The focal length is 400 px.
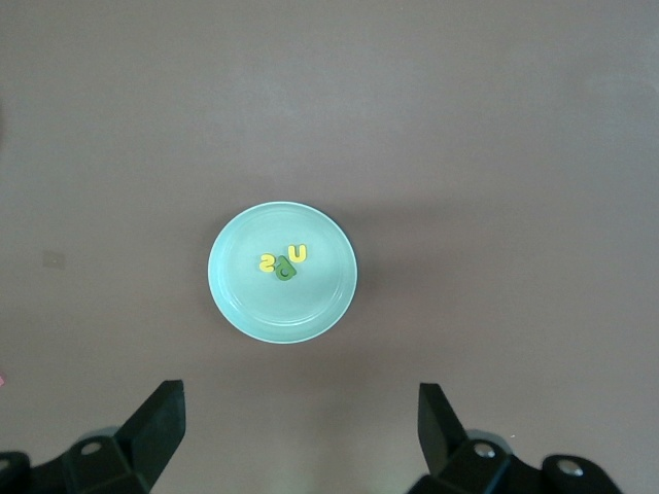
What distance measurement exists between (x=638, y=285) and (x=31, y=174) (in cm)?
86.1

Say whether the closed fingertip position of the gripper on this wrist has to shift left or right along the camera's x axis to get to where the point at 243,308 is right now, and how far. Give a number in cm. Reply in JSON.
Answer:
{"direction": "left", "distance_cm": 11.4}

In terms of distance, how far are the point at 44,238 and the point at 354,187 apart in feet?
1.402

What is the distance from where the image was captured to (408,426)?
0.616 metres

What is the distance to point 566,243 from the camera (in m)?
0.562

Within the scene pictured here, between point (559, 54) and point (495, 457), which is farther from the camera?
point (559, 54)

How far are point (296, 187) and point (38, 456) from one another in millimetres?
579

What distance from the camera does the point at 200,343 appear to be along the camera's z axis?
58.0cm

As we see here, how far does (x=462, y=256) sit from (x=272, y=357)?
31.1cm

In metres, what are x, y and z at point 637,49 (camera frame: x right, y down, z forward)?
(0.391, -0.255, 0.506)

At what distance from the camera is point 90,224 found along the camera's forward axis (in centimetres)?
53.6

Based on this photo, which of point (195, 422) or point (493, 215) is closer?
point (493, 215)

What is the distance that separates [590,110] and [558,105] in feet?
0.146

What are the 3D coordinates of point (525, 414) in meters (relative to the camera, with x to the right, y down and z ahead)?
(0.301, 0.258, 0.614)

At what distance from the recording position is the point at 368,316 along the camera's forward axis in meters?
0.574

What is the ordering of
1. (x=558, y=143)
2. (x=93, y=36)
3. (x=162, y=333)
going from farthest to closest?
(x=162, y=333)
(x=558, y=143)
(x=93, y=36)

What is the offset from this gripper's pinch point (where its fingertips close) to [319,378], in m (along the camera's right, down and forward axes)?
(-0.008, 0.134, 0.429)

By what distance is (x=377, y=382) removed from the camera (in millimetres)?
596

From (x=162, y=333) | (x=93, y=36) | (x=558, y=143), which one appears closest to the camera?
(x=93, y=36)

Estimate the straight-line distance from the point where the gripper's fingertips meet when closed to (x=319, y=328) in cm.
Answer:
39.7

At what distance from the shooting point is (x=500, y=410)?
2.007 ft

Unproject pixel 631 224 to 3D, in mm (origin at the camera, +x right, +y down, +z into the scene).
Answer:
(425, -34, 559)

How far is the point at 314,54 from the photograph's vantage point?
497mm

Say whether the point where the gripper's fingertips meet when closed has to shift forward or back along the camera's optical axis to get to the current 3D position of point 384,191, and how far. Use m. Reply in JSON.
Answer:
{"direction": "forward", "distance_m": 0.374}

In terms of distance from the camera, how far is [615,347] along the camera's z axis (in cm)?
59.7

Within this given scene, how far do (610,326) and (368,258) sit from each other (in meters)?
0.381

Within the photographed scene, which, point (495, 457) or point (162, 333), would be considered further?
point (162, 333)
